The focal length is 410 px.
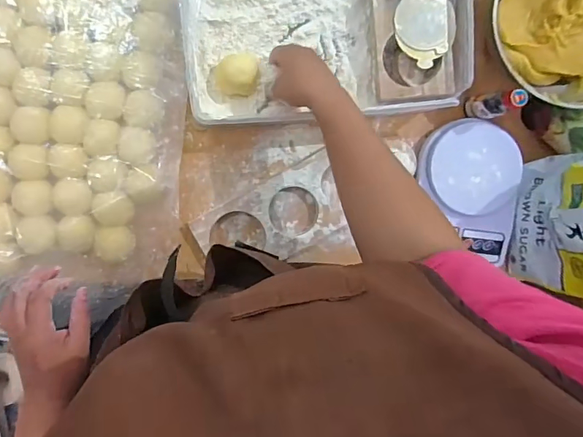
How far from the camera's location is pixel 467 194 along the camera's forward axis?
600mm

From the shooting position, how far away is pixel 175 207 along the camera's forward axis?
534mm

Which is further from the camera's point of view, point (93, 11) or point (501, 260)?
point (501, 260)

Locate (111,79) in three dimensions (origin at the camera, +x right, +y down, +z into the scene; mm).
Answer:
(-237, -183, 500)

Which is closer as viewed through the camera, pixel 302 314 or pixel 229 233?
pixel 302 314

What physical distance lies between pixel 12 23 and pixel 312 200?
1.515ft

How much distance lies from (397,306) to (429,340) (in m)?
0.028

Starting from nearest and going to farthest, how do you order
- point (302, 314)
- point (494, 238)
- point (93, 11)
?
point (302, 314)
point (93, 11)
point (494, 238)

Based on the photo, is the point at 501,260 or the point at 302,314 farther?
the point at 501,260

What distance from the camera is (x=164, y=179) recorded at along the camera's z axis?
52.0 centimetres

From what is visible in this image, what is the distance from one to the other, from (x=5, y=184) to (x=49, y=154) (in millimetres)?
69

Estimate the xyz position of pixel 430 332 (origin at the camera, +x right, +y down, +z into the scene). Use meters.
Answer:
(0.071, 0.058, 0.241)

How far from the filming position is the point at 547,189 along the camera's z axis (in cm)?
59.9

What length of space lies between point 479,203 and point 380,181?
242 millimetres

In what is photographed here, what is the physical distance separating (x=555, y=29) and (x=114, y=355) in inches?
25.89

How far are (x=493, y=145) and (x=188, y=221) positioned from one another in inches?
16.67

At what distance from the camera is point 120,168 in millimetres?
506

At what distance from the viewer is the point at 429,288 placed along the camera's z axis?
27.7 cm

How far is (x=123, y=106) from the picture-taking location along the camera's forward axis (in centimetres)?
51.2

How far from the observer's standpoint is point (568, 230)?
557 millimetres

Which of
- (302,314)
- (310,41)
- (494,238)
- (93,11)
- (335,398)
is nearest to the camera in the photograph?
(335,398)

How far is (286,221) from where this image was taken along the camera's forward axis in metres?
0.600

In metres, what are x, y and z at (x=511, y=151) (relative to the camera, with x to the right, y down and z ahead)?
(0.288, -0.094, 0.602)
